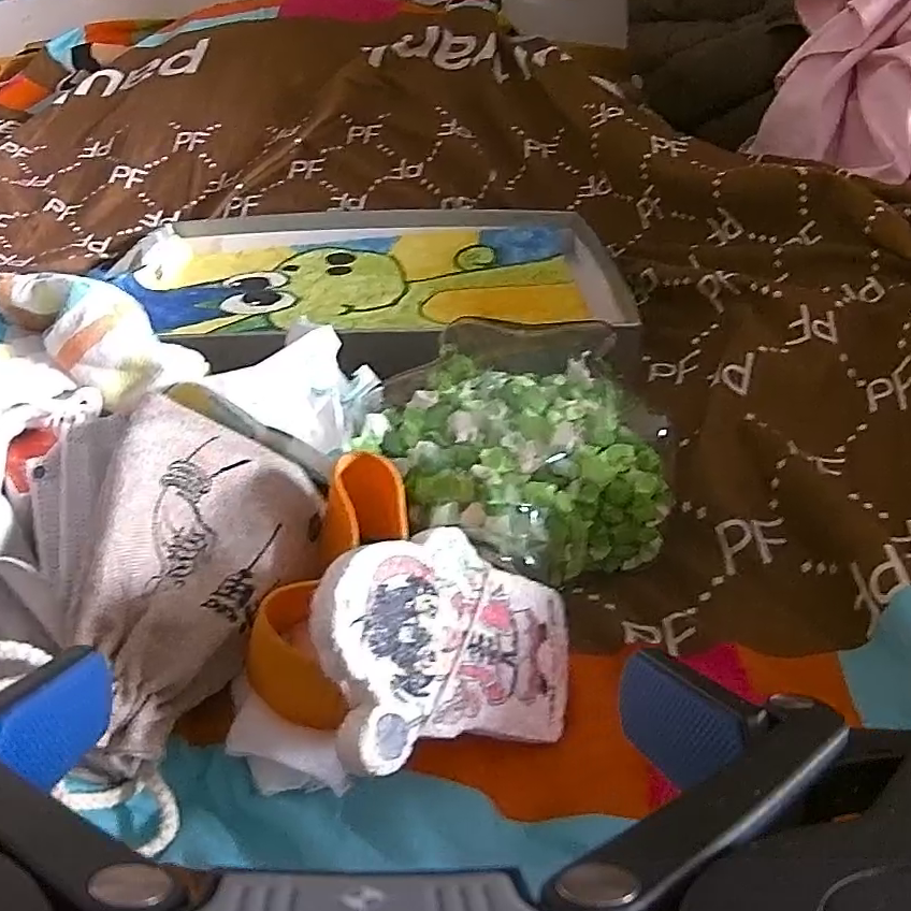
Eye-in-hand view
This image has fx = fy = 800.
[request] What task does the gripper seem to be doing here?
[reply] It seems to be reaching toward a pile of mixed items on a bed to pick one up.
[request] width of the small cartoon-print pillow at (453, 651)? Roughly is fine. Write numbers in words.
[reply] six centimetres
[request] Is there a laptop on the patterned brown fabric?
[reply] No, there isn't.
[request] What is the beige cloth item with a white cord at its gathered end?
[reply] A drawstring bag
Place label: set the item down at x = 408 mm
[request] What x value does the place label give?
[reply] 408 mm
